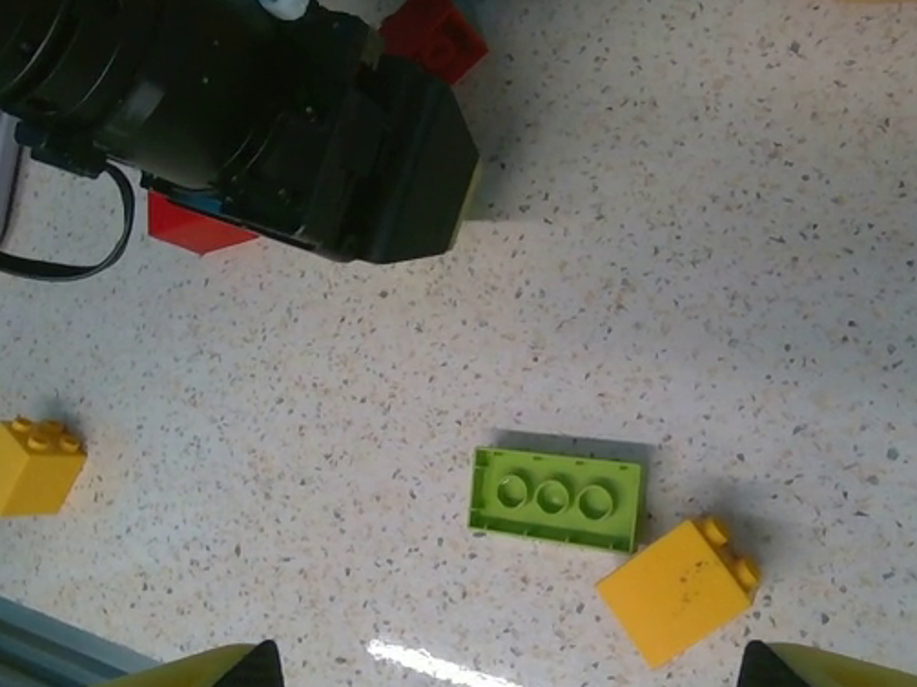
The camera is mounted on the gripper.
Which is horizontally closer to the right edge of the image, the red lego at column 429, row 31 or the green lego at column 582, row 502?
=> the green lego
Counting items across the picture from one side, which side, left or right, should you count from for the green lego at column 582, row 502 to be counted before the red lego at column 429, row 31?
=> right
